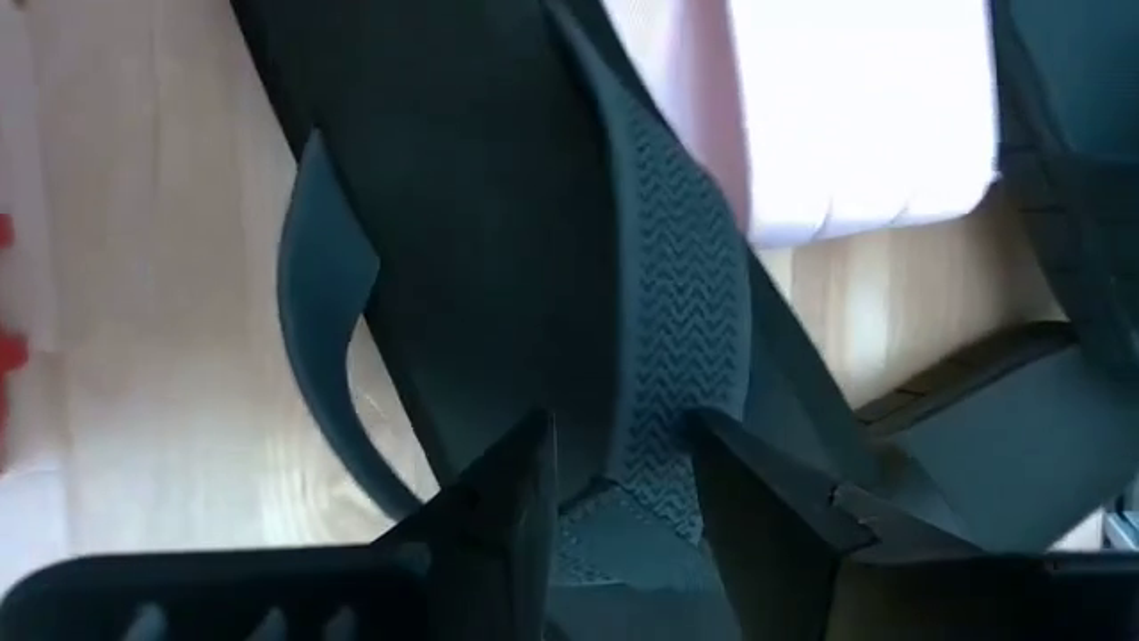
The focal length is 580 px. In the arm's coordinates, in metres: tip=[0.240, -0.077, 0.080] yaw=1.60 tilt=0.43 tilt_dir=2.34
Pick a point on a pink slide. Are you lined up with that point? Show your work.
Pink slide: pixel (824, 97)
Going straight down, the gripper lands at: (627, 427)
Gap right in the picture ~ 0.074 m
Gap up in the picture ~ 0.080 m
Picture right, in the arm's axes = (cos(yaw), sin(yaw)) = (cos(1.60), sin(1.60)) = (-0.029, 1.000)
Picture up, in the arm's axes = (-sin(yaw), cos(yaw)) = (-1.000, -0.029)
Move = gap right * picture right + gap up * picture up = 0.074 * (-0.029, 1.000) + 0.080 * (-1.000, -0.029) = (-0.082, 0.072) m
Goal = tip + move = (0.240, -0.077) + (-0.082, 0.072) = (0.158, -0.005) m
Length of the move = sqrt((-0.082)**2 + 0.072**2) = 0.109 m
Lined up (within 0.02 m)? 0.109 >= 0.02, so no
